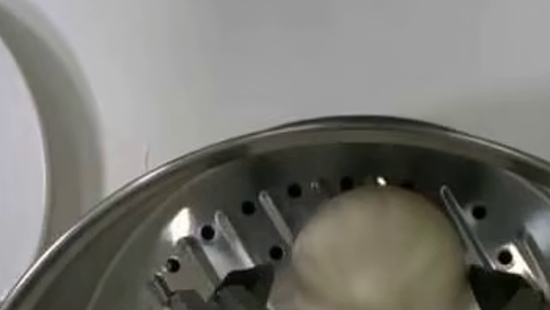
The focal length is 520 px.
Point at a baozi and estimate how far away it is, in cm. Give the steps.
Location: (371, 247)
Opposite edges: (291, 254), (467, 254)
Size in the image = 467 − 291 = 176 px
True size ≈ 7.2 cm
Depth = focal length × true size ÷ size in the image = 520 × 7.2 ÷ 176 = 21.3 cm
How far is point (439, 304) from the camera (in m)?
0.20
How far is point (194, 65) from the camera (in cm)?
38.1
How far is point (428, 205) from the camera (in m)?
0.22
